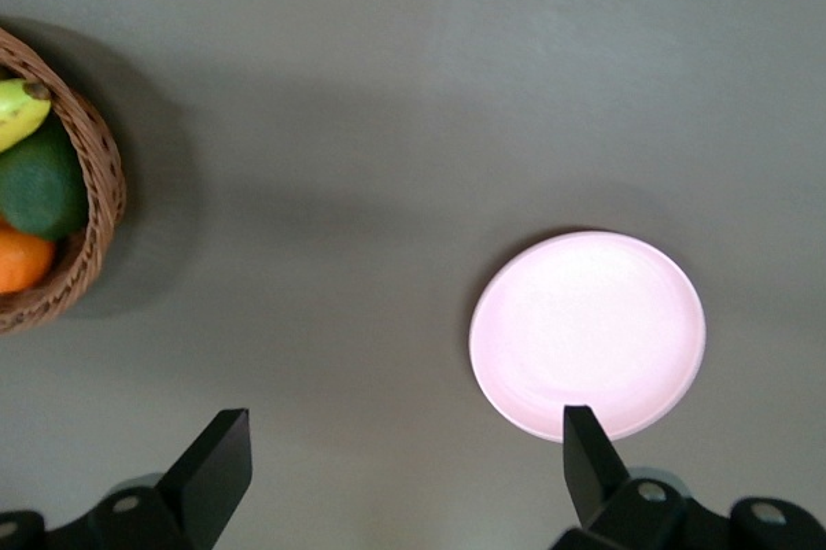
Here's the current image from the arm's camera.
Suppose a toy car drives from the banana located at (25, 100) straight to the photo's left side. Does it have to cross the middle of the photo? No.
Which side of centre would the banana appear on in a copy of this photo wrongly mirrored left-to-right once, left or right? Right.
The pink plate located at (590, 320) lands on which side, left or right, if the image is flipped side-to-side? Left.
